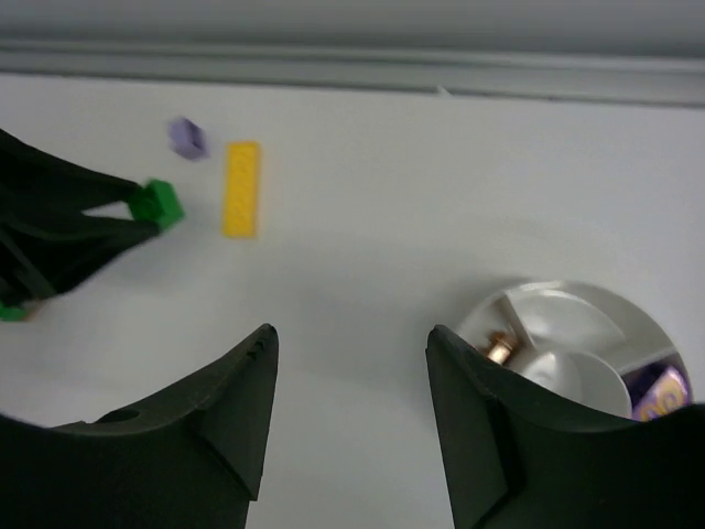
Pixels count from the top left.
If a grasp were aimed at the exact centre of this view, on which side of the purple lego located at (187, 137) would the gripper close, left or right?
right
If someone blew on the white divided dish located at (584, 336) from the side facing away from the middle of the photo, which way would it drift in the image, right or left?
left
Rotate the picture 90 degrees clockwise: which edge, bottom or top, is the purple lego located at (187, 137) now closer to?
top
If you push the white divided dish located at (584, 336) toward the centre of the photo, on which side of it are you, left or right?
right
